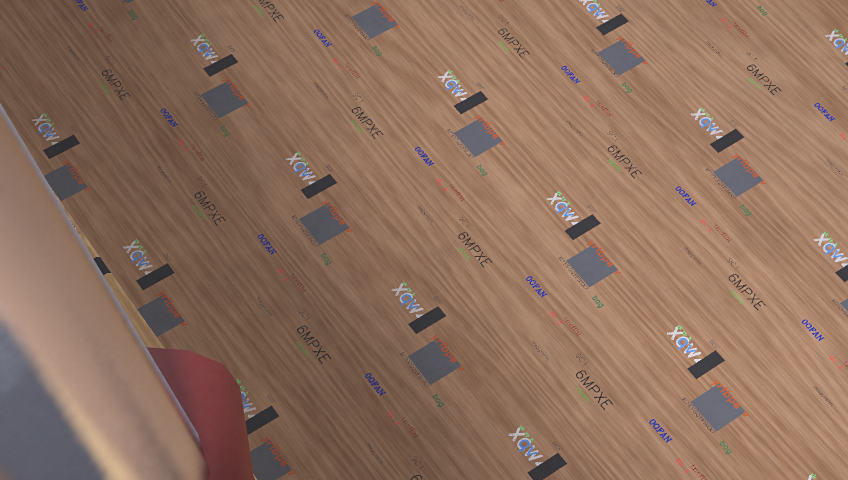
**Question:** At what distance from the camera does point [16, 468] appear? I need it in m. Digits only.
**Answer:** 0.58

**Question:** Are the camera and point [409, 459] separated by more than 3 m? (Y/N)
**Answer:** N.

**Question:** Could you check if point [216, 356] is closer to the camera than 0.8 m? (Y/N)
**Answer:** N.

**Question:** Does point [201, 357] or point [633, 165] sit farther from the camera?
**Answer:** point [633, 165]

**Question:** What's the depth to point [370, 167]? I need it in m. Digits only.
**Answer:** 1.73

**Question:** Give me the range from the camera to point [205, 346]. I need it in m. Digits only.
**Answer:** 1.61

**Question:** How long would a straight line from point [633, 165] to point [370, 167] be? I need it in m. Digits only.
**Answer:** 0.27

